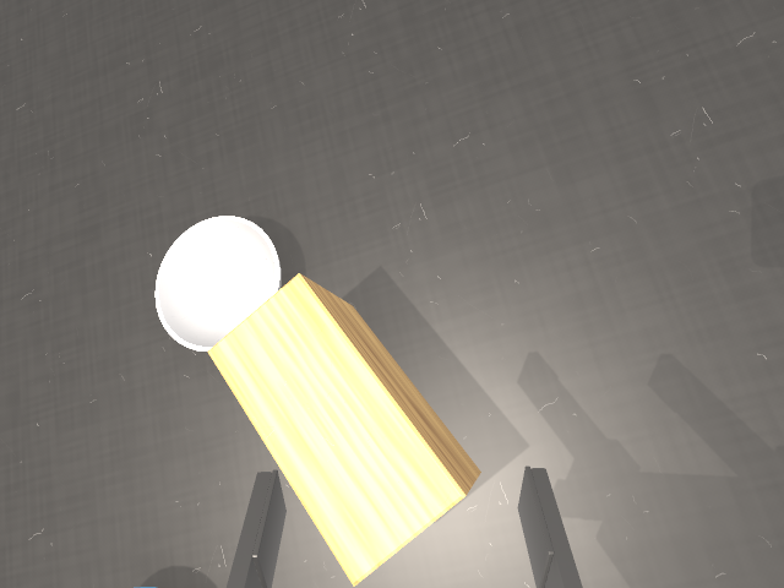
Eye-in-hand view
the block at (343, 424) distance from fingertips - 10.9cm.
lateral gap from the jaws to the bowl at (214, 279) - 12.6cm left.
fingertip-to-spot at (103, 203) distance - 38.1cm.
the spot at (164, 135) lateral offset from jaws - 18.2cm left.
